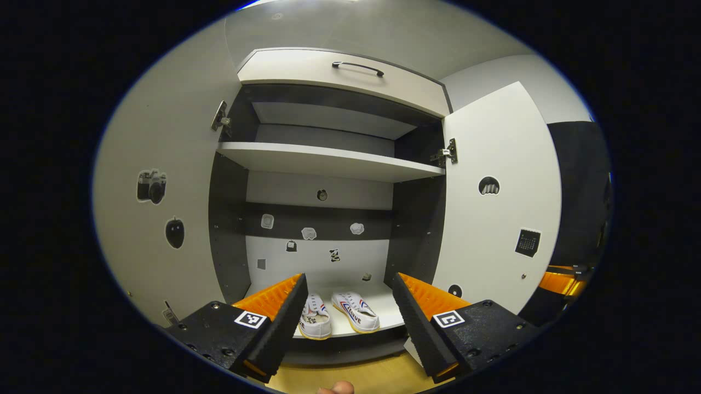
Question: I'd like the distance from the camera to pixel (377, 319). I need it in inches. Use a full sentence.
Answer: The range from the camera to pixel (377, 319) is 11.7 inches.

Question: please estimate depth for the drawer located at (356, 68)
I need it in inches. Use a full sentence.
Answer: From where the picture was taken, the drawer located at (356, 68) is about 11.3 inches away.

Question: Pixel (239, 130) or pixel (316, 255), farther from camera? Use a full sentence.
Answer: Comparing pixel (316, 255) and pixel (239, 130), the more distant object is pixel (316, 255).

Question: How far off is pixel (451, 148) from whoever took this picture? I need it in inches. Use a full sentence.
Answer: The distance between the lens and pixel (451, 148) is 13.2 inches.

